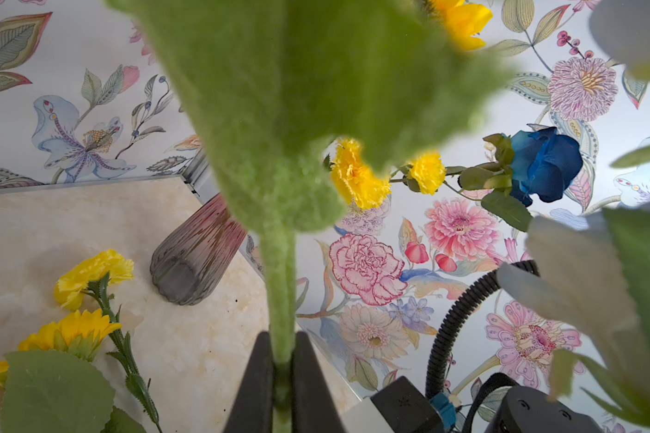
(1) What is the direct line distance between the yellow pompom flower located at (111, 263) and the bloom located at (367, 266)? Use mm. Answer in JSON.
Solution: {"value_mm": 481}
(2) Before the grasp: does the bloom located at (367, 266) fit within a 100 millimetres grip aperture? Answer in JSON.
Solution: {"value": false}
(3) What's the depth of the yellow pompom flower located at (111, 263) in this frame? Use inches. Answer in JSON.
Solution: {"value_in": 14.1}
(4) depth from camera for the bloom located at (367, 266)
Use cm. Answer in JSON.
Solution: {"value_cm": 65.0}
